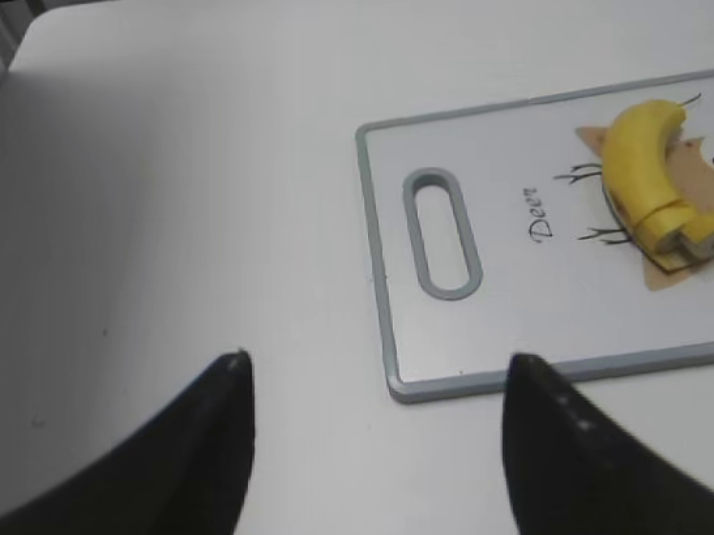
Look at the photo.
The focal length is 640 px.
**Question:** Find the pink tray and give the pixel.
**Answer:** not visible

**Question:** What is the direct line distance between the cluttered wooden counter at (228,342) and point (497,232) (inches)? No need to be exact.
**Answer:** no cluttered wooden counter in this image

**Question:** I need the actual distance from point (67,210) to the counter at (180,198), not the on-screen one. (in inches) No need to be exact.
**Answer:** approximately 3 in

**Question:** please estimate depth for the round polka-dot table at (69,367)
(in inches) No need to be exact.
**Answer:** not found

